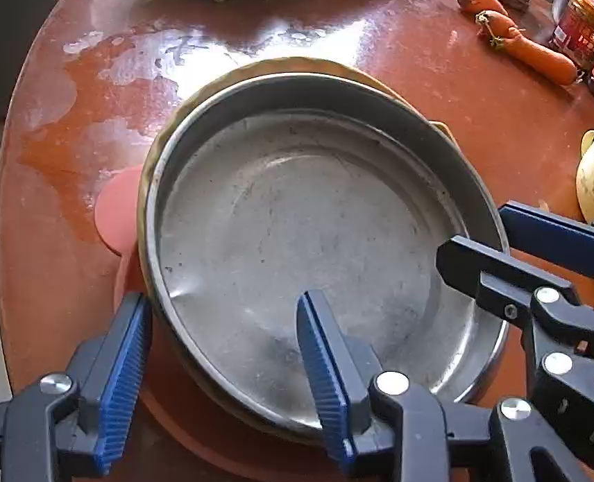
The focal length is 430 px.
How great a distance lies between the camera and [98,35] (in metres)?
0.239

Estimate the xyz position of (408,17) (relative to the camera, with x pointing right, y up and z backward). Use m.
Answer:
(0.119, 0.216, -0.373)

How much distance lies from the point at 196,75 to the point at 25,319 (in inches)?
6.78

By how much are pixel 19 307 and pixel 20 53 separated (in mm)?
1045

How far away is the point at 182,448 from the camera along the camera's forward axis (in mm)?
132

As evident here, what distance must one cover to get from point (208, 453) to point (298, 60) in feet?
0.506

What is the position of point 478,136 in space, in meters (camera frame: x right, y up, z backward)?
(0.134, 0.071, -0.283)

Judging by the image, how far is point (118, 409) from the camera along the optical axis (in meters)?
0.078

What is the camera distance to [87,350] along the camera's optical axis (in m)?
0.086

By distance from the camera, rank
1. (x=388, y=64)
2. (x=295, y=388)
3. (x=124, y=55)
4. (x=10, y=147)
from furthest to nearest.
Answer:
(x=388, y=64) > (x=124, y=55) > (x=10, y=147) > (x=295, y=388)

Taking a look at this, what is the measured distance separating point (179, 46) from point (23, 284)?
0.185 m

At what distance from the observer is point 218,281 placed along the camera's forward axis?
0.448 ft

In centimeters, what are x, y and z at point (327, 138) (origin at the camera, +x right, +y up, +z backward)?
(1.3, 4.2, -17.3)

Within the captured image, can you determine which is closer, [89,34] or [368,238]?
[368,238]

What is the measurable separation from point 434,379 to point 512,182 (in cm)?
18.4

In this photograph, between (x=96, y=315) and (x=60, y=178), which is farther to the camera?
(x=60, y=178)

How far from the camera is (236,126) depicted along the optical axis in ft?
0.514

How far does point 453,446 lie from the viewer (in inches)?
2.84

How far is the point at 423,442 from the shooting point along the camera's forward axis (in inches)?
2.63

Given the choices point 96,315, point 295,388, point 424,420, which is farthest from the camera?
point 96,315

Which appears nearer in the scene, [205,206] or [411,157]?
[205,206]

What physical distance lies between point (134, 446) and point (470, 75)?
365 millimetres

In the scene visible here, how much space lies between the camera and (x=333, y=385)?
85 millimetres
